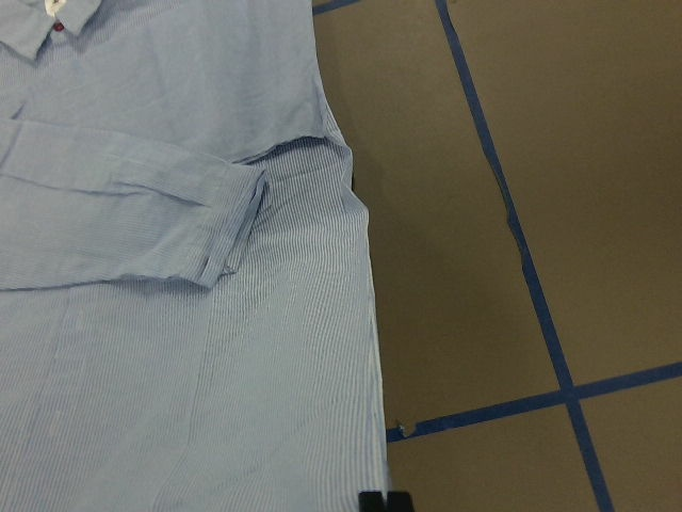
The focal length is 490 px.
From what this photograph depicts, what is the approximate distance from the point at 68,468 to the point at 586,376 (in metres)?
0.371

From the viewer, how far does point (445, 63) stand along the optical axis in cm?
44.3

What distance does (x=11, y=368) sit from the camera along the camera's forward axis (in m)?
0.380

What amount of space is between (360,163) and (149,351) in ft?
0.750

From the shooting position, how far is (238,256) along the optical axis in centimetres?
36.9

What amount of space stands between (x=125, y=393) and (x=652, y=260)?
40.3 centimetres

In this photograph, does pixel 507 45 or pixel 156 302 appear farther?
pixel 507 45

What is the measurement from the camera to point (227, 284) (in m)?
0.367

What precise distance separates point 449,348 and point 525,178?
0.502ft

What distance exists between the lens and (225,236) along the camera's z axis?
0.370m

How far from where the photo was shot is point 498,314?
37.7 cm

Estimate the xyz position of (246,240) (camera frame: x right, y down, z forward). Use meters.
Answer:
(-0.073, -0.011, 0.375)

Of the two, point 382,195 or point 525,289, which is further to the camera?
point 382,195

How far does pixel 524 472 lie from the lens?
347mm

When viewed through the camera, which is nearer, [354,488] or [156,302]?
[354,488]

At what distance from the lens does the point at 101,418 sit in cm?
35.1

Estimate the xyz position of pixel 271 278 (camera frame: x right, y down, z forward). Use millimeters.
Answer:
(-53, 18, 363)

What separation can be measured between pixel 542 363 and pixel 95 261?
0.348 m

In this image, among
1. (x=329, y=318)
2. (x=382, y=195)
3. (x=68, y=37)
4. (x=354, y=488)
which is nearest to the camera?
(x=354, y=488)

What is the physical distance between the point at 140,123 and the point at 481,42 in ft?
1.020

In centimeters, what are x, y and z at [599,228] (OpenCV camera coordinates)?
(20.1, -2.0, 38.5)

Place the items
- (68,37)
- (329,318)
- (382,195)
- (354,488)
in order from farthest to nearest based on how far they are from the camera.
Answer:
(68,37) → (382,195) → (329,318) → (354,488)

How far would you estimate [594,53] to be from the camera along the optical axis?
16.71 inches
